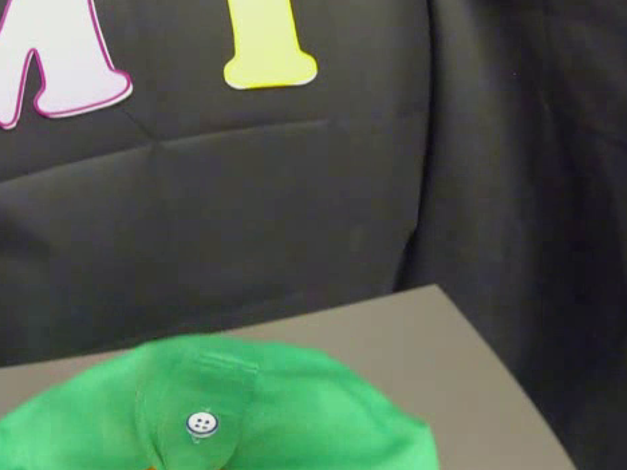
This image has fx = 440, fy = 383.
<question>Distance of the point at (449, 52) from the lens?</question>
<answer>73cm</answer>
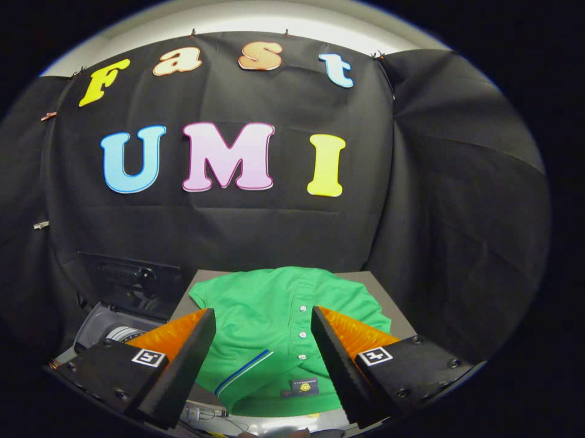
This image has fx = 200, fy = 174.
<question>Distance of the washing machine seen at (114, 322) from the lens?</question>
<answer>35cm</answer>
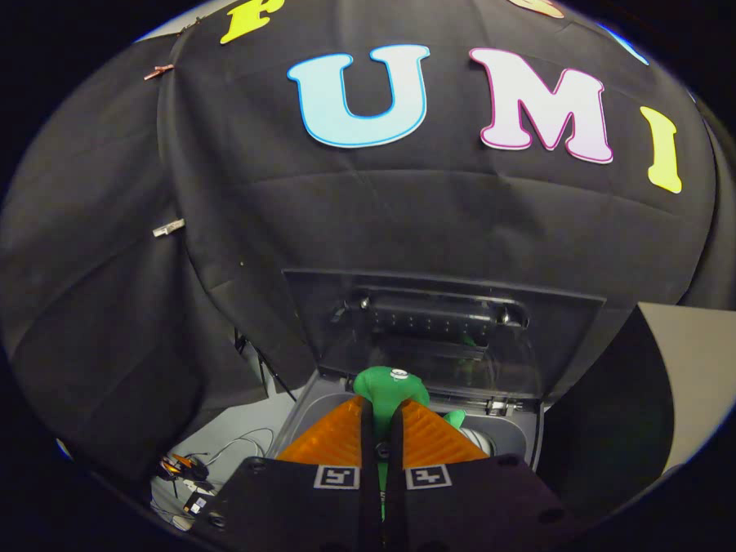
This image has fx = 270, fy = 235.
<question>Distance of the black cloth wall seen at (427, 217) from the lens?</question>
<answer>62cm</answer>
